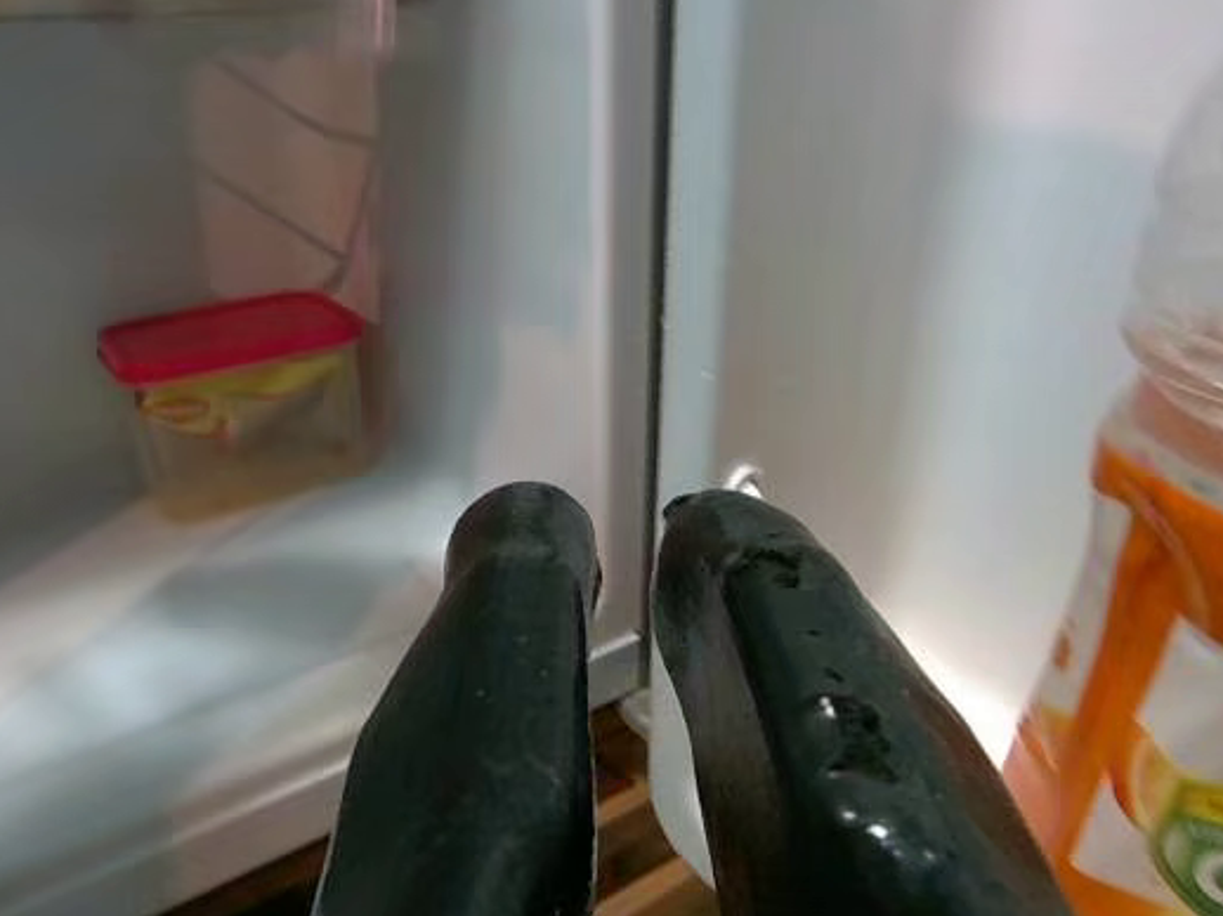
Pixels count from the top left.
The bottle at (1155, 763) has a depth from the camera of 130 mm.
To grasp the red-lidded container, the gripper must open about 91 mm.
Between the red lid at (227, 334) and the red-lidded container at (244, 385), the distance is 24 mm.
